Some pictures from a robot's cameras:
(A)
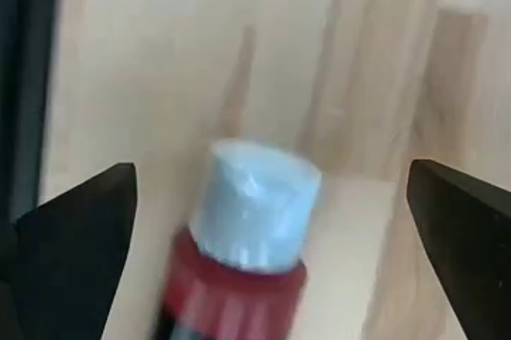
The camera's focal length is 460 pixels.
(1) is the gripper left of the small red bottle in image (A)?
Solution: No.
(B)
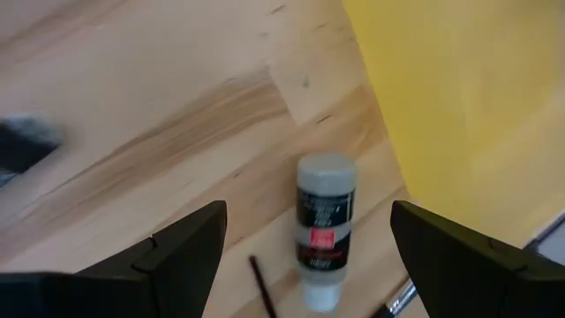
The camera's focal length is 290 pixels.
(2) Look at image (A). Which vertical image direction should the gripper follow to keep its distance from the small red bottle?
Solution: Up.
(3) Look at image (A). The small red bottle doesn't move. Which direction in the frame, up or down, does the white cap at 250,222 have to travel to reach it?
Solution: Down.
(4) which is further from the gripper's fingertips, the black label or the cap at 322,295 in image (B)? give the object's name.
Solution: The cap.
